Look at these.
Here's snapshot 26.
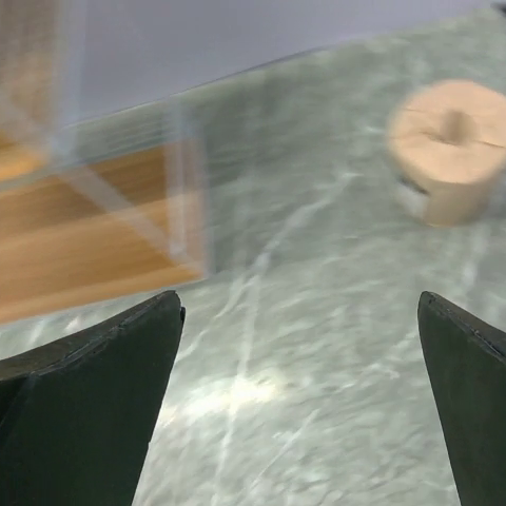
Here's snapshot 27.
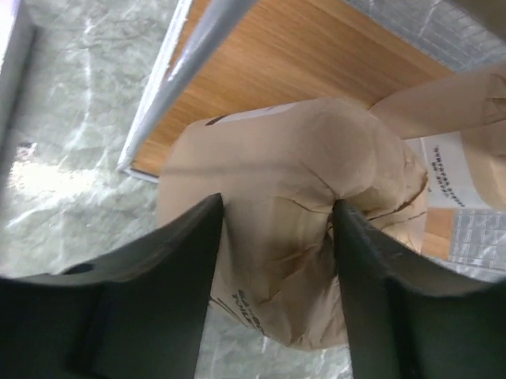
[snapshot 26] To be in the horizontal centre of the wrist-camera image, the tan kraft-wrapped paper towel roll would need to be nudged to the left.
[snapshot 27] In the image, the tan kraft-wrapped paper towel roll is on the right.
